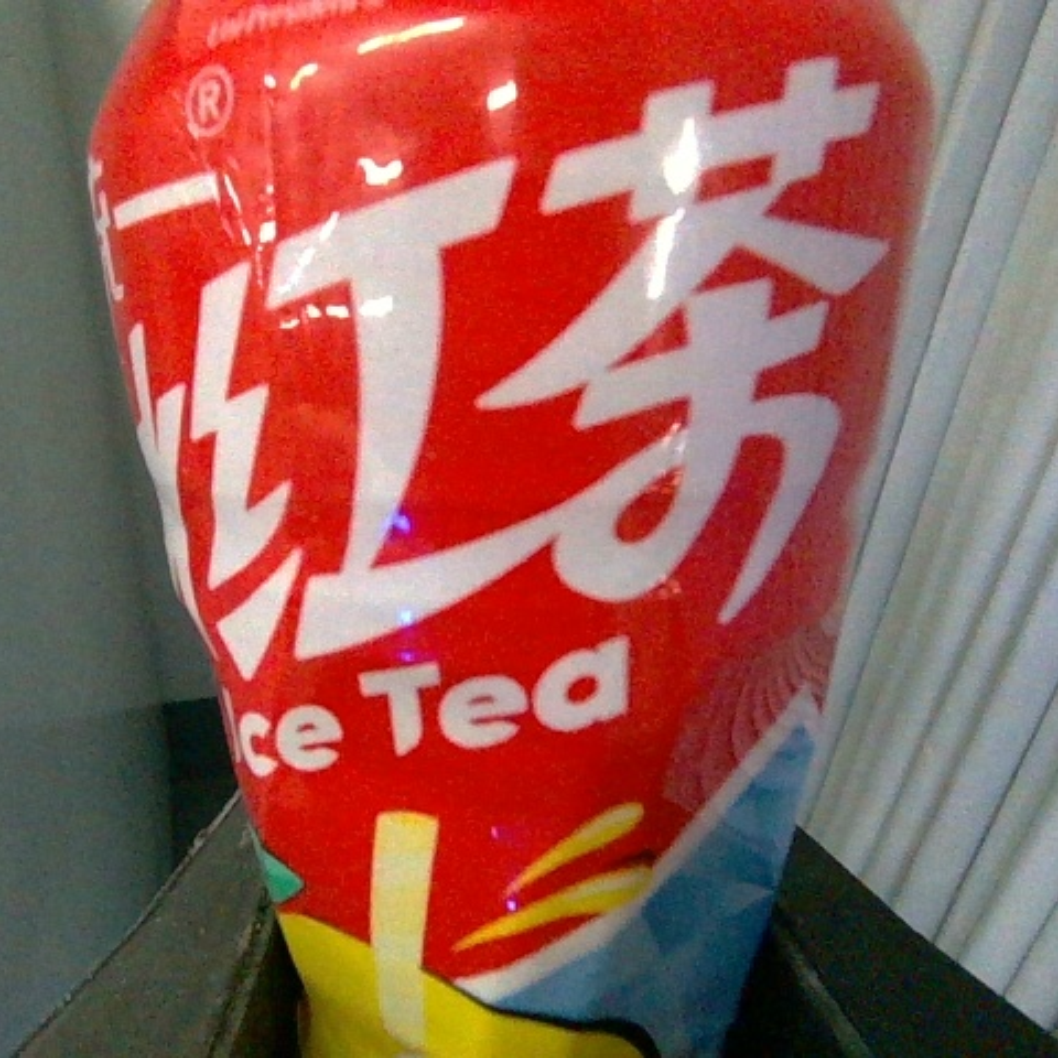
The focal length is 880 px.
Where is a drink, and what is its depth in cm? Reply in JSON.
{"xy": [497, 444], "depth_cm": 5.9}
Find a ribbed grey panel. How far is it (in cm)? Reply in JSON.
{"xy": [1008, 549], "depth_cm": 45.0}
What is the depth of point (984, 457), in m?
0.46
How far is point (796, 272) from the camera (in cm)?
5.8
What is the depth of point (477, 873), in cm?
6.2
